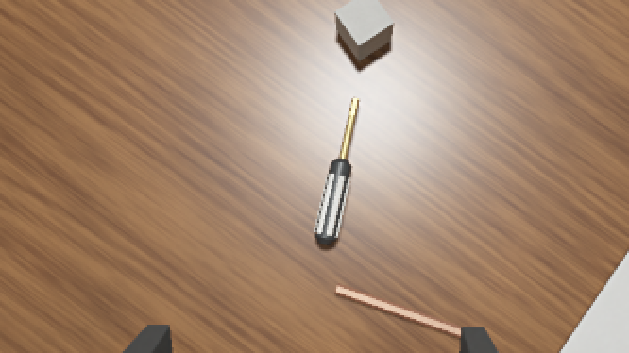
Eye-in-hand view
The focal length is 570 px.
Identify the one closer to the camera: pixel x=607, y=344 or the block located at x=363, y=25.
block located at x=363, y=25
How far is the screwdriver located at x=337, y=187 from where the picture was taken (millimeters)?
303
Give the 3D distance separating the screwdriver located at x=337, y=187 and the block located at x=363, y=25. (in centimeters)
8.7
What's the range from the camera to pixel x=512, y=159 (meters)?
0.311
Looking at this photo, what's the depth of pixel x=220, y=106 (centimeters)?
32.9
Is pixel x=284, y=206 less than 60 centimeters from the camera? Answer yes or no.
Yes.
